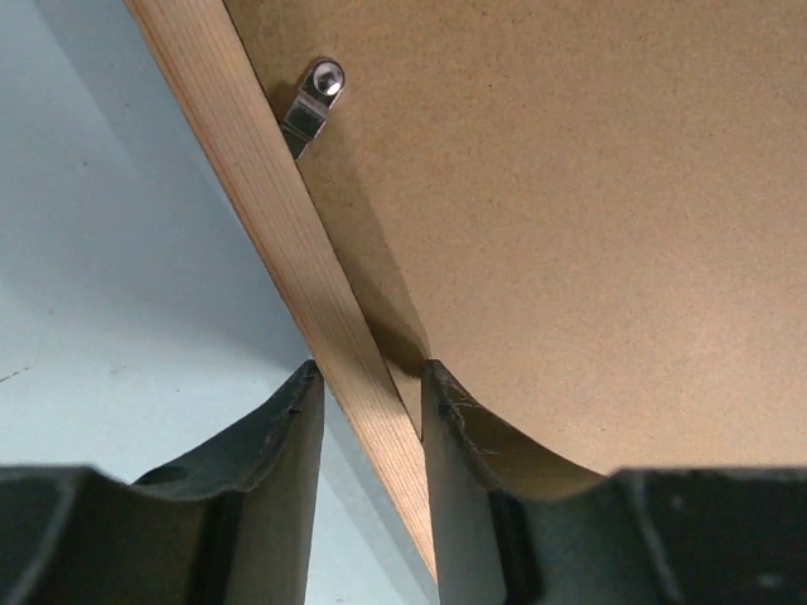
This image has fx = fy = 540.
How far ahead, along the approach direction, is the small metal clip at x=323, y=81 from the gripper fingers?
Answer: 2.9 centimeters
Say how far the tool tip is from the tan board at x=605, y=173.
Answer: 8.0 centimeters
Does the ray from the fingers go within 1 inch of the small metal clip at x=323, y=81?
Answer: no
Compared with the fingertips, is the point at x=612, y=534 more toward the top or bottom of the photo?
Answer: bottom
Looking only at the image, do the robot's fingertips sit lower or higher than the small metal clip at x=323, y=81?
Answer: lower
